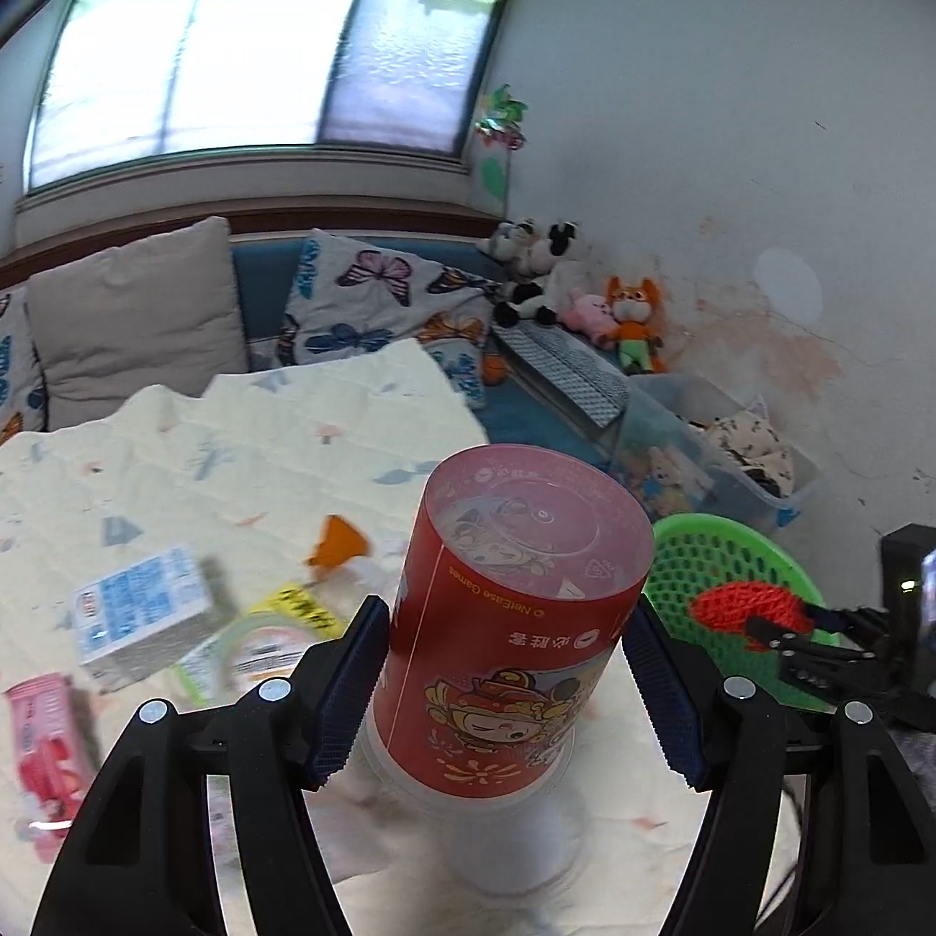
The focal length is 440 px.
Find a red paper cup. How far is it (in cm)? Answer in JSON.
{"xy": [530, 551], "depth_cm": 9.0}
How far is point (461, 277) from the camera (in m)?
1.201
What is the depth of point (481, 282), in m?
1.243
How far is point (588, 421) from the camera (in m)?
1.120
